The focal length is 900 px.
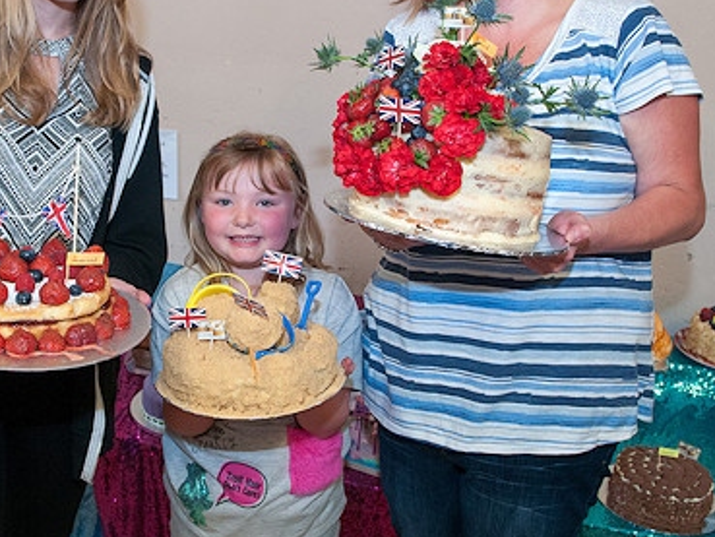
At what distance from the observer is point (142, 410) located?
2561 mm

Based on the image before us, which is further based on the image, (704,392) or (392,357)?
(704,392)

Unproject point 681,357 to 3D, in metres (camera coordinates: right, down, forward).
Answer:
(1.04, 0.28, 3.05)

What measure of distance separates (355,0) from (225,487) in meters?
1.80

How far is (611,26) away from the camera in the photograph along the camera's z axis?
5.07 feet

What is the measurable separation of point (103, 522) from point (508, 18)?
1.99m

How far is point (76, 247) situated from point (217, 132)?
173 centimetres

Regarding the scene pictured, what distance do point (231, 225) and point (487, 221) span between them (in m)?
0.69

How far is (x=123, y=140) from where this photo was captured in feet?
5.80

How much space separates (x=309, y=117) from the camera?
3.26 m

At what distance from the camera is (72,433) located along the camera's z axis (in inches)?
69.7

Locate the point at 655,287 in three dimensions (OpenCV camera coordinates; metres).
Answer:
(1.02, 0.06, 3.21)

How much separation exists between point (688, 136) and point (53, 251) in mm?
1150

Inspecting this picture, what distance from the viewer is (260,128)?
3.33 meters

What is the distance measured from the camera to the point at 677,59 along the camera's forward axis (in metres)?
1.52

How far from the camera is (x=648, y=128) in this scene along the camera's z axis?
1538 mm

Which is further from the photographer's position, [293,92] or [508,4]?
[293,92]

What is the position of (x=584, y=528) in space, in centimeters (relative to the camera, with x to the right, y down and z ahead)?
(56, 65, 236)

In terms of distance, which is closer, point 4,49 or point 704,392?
point 4,49

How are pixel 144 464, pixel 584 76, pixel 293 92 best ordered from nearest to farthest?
pixel 584 76
pixel 144 464
pixel 293 92

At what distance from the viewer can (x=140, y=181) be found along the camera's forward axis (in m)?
1.84

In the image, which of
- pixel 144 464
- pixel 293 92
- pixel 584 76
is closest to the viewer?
pixel 584 76

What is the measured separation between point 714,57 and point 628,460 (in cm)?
132
